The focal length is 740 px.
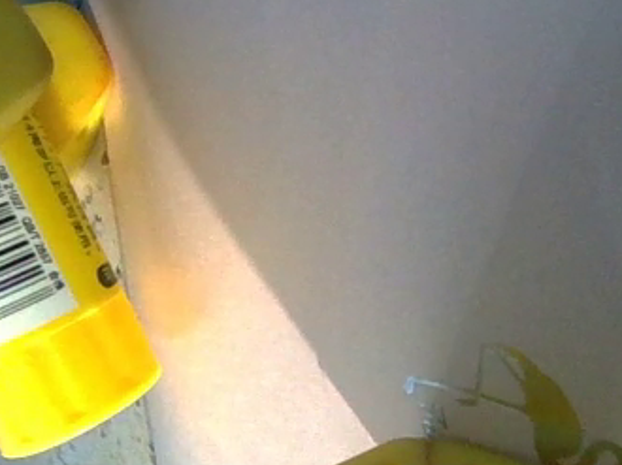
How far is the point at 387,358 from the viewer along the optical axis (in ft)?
0.315

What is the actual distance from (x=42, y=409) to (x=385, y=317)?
4.9 centimetres

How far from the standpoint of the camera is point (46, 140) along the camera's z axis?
11.4 cm

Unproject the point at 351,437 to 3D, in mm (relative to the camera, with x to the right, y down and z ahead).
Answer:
(6, 29, 106)

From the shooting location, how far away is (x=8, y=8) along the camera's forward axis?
3.81 inches

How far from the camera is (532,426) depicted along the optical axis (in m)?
0.081

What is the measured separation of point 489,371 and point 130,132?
0.075 metres

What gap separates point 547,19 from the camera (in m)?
0.066

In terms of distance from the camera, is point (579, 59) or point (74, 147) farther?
point (74, 147)

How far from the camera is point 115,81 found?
0.419ft

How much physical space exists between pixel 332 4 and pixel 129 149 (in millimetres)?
56

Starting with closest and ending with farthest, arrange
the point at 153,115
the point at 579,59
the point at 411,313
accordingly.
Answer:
the point at 579,59 → the point at 411,313 → the point at 153,115

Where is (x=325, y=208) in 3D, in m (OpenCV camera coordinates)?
(0.002, -0.003, 0.097)

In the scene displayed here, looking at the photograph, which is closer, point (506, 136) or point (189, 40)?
point (506, 136)

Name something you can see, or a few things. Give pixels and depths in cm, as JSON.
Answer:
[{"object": "glue stick", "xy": [29, 290], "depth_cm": 10.6}]

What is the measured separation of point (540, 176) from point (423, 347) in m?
0.029

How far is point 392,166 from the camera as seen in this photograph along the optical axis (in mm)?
86

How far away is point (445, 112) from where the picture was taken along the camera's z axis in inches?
3.07
